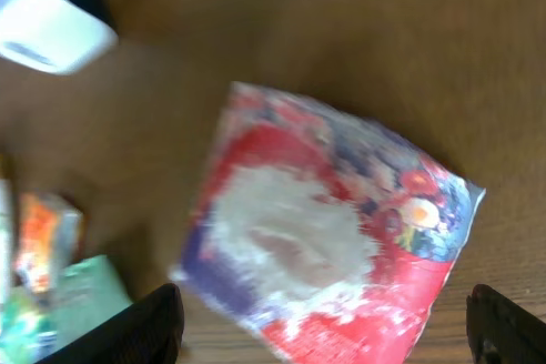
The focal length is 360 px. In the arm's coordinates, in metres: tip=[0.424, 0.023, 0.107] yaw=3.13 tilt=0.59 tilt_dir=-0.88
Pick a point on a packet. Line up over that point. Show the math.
Packet: pixel (331, 224)
Where the gripper would land: (377, 259)
Gap right in the picture: about -0.020 m
Gap up in the picture: about 0.013 m
Picture right, in the arm's axes = (cos(yaw), sin(yaw)) = (cos(3.13), sin(3.13)) = (-1.000, 0.012)
Picture up, in the arm's axes = (-sin(yaw), cos(yaw)) = (-0.012, -1.000)
Move = gap right * picture right + gap up * picture up = -0.020 * (-1.000, 0.012) + 0.013 * (-0.012, -1.000) = (0.020, -0.013) m
Target = tip + move = (0.424, 0.023) + (0.020, -0.013) = (0.444, 0.010) m
Length of the move = sqrt(0.020^2 + (-0.013)^2) = 0.024 m
Lined up before the move (within 0.02 m)? 0.024 >= 0.02, so no
